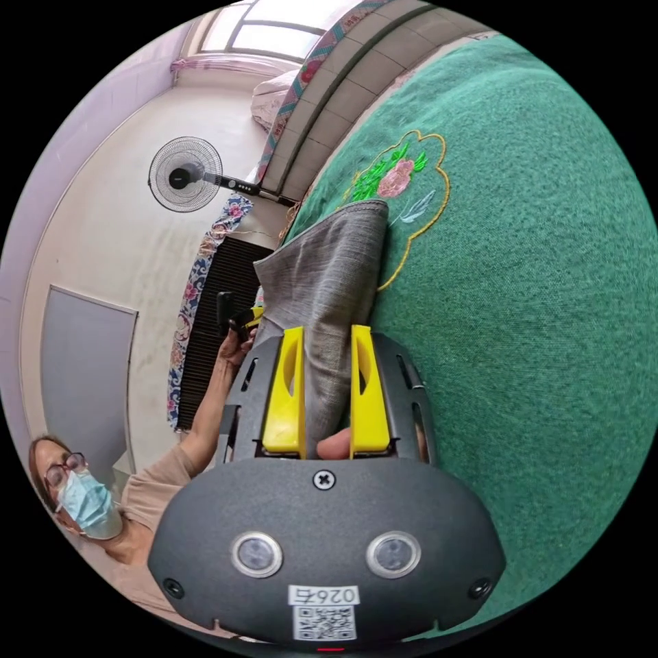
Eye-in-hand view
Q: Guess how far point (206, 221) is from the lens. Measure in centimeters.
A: 144.0cm, roughly.
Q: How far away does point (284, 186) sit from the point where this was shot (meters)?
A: Close to 1.508m.
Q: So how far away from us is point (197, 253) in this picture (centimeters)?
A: The camera is 135.3cm from point (197, 253).
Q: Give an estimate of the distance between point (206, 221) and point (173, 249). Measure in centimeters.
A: My estimate is 41.3cm.
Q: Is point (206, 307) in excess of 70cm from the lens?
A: yes
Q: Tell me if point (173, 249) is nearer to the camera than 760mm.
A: no
